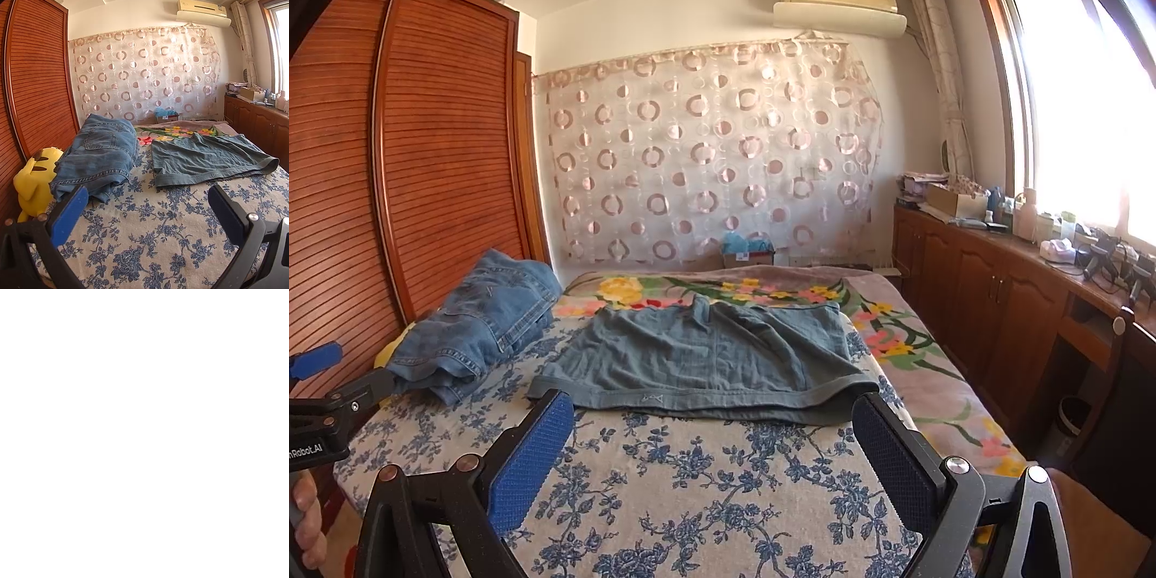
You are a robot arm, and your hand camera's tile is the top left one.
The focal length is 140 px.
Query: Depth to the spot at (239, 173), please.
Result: The depth is 319 millimeters.
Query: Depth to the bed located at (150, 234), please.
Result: The depth is 218 millimeters.
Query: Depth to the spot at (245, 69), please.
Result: The depth is 1690 millimeters.
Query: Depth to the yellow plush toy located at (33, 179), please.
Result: The depth is 502 millimeters.
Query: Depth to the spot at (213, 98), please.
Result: The depth is 2026 millimeters.
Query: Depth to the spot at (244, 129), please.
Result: The depth is 1622 millimeters.
